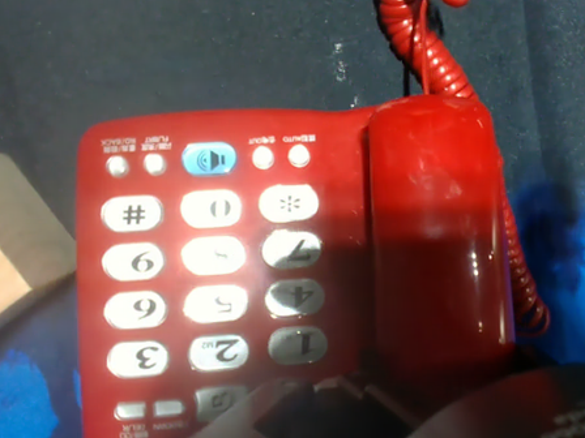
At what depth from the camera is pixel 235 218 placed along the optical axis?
233 mm

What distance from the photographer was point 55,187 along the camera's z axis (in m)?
0.269

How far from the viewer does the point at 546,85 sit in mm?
260

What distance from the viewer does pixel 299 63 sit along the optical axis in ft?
0.859

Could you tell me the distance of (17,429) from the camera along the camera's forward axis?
28.3 cm

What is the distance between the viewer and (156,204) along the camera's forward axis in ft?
0.773

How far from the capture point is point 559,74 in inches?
10.22

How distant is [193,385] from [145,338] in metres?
0.026

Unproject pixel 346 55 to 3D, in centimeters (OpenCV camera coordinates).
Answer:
(2.4, -7.3, 26.1)

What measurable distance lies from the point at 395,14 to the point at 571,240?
131 mm

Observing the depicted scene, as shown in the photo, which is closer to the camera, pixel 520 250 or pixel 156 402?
pixel 156 402

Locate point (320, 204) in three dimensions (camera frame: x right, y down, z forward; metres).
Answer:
(0.011, -0.006, 0.231)

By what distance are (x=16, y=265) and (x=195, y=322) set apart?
6.6 centimetres

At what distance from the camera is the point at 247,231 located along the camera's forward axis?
23.3cm

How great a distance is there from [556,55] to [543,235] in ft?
0.270

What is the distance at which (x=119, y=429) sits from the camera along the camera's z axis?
23.6 centimetres

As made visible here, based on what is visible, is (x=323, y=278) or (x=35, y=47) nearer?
(x=323, y=278)

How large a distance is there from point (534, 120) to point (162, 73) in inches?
6.60

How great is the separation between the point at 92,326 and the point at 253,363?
6.4 cm

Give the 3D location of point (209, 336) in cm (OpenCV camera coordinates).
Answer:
(-3.2, 4.6, 23.3)

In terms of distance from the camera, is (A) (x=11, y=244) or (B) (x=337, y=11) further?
(B) (x=337, y=11)
